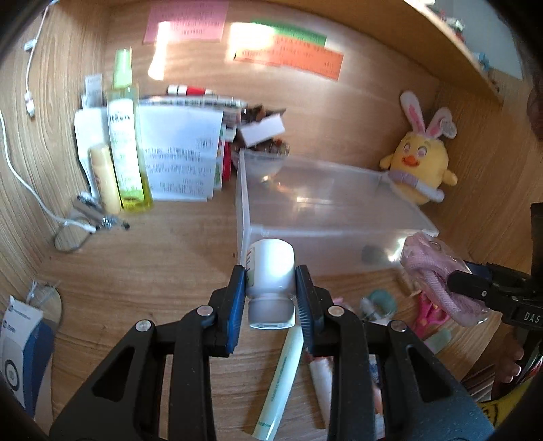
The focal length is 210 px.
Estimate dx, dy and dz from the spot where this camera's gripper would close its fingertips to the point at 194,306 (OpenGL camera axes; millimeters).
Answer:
(-72, -46, -43)

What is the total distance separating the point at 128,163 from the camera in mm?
202

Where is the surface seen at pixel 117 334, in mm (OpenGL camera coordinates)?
(-139, -102, -128)

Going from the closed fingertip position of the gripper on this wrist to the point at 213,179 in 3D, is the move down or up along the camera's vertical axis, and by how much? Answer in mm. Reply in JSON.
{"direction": "up", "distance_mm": 91}

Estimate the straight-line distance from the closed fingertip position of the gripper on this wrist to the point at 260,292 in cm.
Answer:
2.9

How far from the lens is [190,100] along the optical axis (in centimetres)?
23.9

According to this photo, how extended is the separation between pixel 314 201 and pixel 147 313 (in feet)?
0.950

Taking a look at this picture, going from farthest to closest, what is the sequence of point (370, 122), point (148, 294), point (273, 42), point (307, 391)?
point (370, 122), point (273, 42), point (148, 294), point (307, 391)

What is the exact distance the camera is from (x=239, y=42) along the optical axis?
26.3 centimetres

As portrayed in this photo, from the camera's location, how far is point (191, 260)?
0.215 metres

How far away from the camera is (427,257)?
0.445 ft

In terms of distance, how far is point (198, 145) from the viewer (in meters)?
0.236

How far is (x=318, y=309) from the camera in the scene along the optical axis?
8.0cm

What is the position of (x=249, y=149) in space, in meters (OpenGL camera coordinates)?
(-0.037, 0.117, -0.328)

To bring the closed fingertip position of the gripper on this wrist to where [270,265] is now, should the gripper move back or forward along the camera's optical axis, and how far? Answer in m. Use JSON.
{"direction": "back", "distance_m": 0.020}

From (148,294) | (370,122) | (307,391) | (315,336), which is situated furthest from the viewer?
(370,122)

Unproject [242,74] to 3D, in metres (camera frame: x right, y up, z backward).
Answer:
(-0.054, 0.263, -0.307)

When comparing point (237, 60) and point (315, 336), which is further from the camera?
point (237, 60)

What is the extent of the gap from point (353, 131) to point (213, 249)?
396 mm

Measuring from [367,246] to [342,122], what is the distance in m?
0.320

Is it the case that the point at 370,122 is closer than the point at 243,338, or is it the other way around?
the point at 243,338

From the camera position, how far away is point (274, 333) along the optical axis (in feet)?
0.552

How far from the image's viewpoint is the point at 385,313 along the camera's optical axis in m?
0.188

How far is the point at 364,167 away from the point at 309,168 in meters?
0.272

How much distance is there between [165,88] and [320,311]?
0.405 metres

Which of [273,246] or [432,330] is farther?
[432,330]

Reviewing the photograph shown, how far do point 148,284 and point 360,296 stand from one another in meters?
0.231
